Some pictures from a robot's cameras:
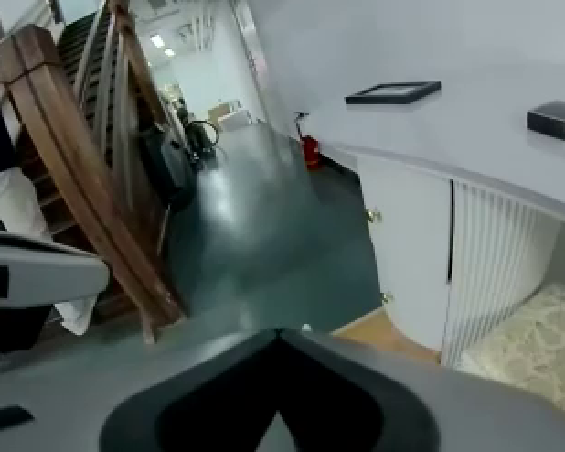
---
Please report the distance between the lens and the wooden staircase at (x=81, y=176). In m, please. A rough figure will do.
0.85 m.
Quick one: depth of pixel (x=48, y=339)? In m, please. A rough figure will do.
1.36 m.
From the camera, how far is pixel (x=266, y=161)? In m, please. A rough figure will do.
2.81 m.
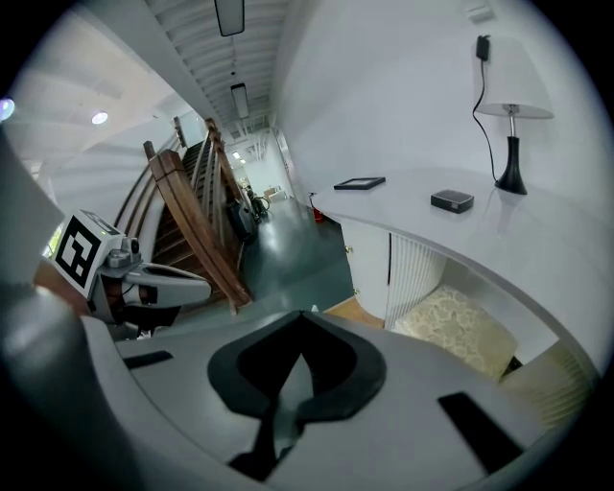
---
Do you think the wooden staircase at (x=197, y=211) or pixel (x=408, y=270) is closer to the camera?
Pixel (x=408, y=270).
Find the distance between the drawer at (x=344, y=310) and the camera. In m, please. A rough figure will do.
0.72 m.
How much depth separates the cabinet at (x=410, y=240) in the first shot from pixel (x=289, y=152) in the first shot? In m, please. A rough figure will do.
2.36 m.
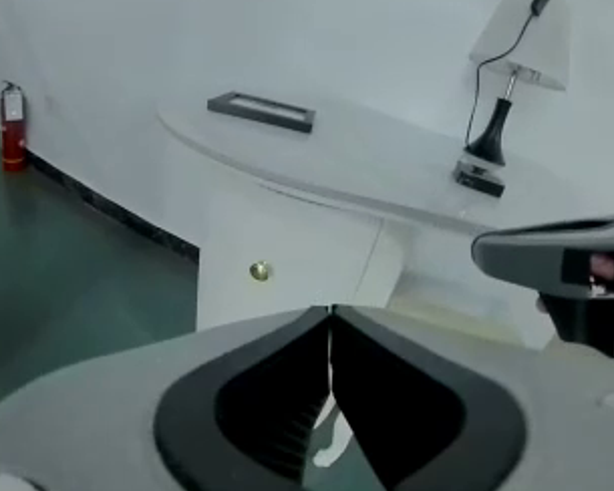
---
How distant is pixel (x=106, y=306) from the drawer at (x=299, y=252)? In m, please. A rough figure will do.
0.91 m.
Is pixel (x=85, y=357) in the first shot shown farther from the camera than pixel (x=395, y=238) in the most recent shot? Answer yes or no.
Yes.
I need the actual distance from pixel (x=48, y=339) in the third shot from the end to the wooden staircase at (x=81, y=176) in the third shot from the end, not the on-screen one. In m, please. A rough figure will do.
1.25 m.
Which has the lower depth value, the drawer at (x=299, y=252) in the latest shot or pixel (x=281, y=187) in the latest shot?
Pixel (x=281, y=187) in the latest shot.
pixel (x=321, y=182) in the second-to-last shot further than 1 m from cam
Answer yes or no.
Yes.
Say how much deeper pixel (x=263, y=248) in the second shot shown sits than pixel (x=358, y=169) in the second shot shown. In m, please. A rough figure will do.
1.12 m.
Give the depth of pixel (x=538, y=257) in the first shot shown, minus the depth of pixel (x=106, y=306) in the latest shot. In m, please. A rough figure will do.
-0.60 m.
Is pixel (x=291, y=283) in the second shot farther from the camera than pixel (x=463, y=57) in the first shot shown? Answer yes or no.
Yes.
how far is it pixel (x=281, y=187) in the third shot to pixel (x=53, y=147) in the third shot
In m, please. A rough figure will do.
1.65 m.
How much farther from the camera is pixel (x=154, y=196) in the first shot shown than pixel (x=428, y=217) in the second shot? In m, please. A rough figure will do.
1.86 m.
